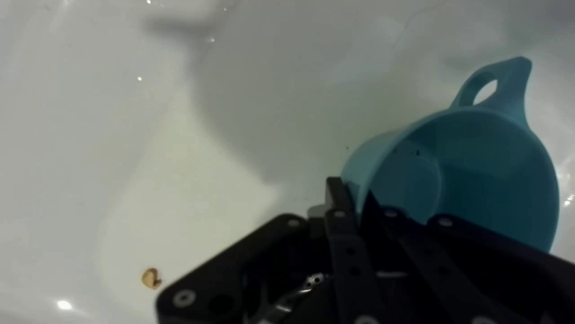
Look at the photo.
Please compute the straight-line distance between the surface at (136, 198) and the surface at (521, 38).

approximately 266mm

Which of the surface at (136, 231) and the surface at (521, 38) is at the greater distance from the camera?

the surface at (136, 231)

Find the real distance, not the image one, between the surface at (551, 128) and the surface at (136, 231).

approximately 289mm

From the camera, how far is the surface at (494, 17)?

approximately 196mm

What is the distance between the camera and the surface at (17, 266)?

approximately 234mm

